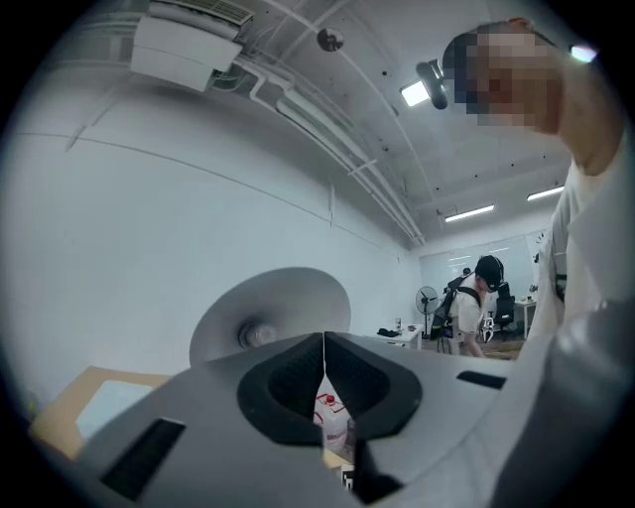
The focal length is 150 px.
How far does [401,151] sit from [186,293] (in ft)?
11.708

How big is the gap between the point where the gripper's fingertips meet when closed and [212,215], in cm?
111.9

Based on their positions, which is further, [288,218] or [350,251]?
[350,251]

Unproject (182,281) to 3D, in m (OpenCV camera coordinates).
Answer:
(-0.809, 0.150, 0.690)

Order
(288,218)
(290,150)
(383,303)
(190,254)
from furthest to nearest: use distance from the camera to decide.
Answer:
1. (383,303)
2. (290,150)
3. (288,218)
4. (190,254)

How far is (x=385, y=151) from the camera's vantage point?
2.339 m

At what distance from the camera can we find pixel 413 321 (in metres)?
3.653

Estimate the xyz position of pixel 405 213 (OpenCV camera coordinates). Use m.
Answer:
(1.627, -0.802, 2.580)

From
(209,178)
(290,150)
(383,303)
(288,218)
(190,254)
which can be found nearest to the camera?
(190,254)

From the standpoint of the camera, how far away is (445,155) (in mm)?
2096

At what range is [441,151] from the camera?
2.045 metres

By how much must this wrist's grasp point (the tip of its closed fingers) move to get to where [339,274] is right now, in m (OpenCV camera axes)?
(0.222, 0.162, 1.603)

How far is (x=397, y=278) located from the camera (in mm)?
3129

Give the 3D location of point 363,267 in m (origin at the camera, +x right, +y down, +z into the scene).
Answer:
(0.637, 0.170, 2.133)

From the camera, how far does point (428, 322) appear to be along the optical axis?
3.602m

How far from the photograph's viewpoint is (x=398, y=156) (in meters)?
2.407

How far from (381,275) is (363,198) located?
4.725 feet

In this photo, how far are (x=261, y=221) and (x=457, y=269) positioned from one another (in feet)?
16.206

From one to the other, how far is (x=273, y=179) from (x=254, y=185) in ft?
0.746

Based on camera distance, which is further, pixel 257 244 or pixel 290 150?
pixel 290 150

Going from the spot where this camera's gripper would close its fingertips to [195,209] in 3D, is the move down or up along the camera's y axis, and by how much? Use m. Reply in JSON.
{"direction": "up", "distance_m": 0.358}

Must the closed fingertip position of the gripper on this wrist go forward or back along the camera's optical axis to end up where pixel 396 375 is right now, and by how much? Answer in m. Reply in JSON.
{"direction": "back", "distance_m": 0.056}

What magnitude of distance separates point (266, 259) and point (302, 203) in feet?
2.381

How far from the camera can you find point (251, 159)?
1161mm

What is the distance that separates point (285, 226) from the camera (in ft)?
4.280

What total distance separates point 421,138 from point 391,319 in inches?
131.54

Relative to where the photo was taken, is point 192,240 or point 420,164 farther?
point 420,164
